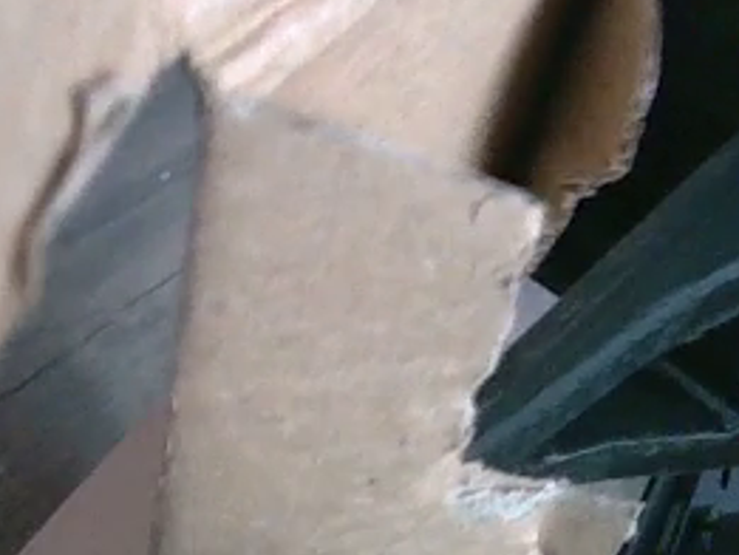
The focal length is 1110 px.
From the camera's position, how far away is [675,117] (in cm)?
17.1

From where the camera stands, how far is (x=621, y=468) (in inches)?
6.19

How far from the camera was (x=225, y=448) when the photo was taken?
84mm

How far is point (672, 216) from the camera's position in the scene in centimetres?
13.6

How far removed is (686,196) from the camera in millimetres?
137

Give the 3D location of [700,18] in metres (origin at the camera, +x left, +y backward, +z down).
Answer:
(-0.046, -0.161, -0.036)

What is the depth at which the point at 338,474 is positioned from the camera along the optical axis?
0.307ft

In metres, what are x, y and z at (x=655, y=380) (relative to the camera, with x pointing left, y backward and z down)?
(-0.040, -0.164, 0.015)

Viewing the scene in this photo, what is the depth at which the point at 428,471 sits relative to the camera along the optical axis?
0.332 ft

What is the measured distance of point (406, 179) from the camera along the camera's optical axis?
8.0 cm

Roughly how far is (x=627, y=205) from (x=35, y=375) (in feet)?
0.392

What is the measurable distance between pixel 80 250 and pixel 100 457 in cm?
4.6

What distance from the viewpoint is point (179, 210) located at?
0.271 metres

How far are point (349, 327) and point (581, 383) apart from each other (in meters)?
0.050

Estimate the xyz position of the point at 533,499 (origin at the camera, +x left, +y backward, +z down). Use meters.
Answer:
(-0.019, -0.133, 0.026)
